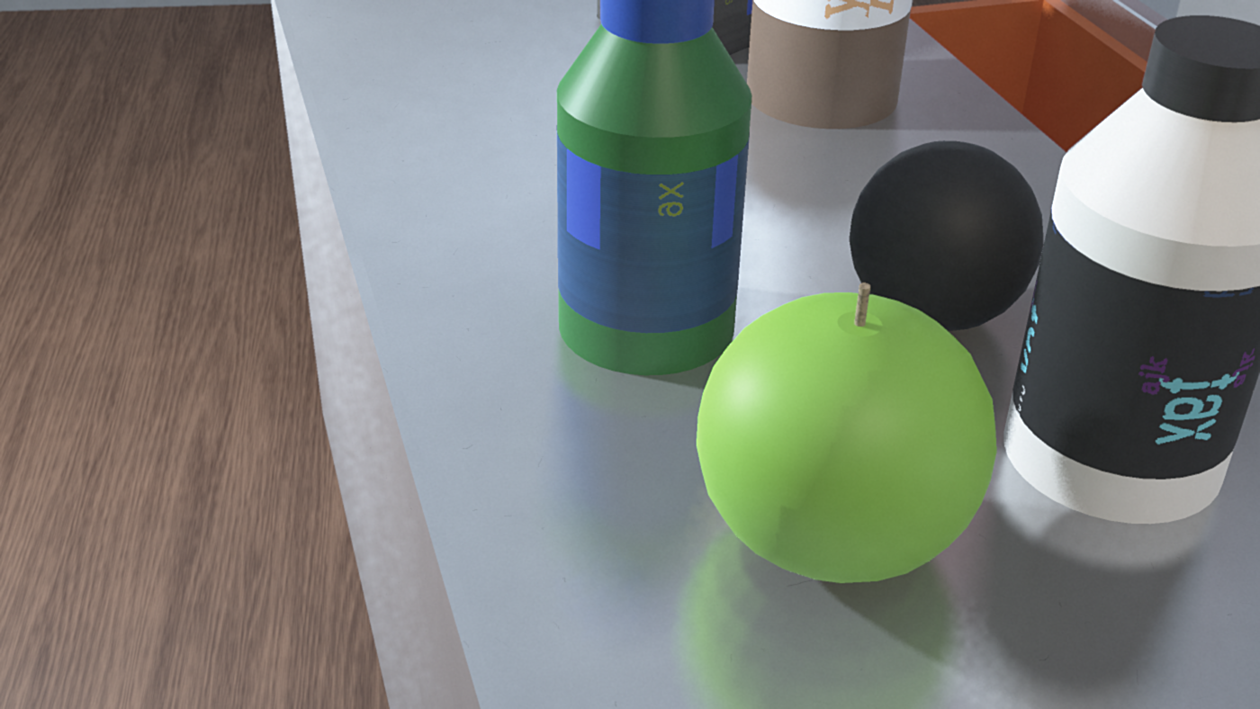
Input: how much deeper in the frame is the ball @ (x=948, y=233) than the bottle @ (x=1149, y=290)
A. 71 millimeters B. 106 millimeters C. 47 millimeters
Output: A
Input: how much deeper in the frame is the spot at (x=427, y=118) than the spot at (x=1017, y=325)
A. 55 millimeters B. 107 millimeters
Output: B
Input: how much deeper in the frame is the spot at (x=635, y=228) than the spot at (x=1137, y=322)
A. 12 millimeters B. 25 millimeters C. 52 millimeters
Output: C
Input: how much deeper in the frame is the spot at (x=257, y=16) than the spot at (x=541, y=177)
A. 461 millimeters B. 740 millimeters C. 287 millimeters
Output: B
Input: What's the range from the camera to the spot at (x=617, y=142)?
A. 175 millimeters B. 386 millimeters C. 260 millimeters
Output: B
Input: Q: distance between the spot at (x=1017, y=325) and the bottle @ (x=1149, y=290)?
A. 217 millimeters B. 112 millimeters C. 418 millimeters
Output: B
